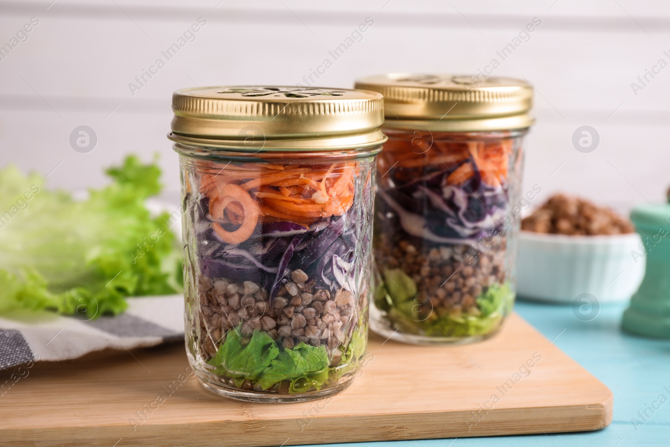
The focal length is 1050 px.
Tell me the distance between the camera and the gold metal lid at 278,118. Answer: ~41.9 cm
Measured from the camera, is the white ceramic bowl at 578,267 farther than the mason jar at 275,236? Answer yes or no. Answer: Yes
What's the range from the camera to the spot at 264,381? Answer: ~44.8 cm
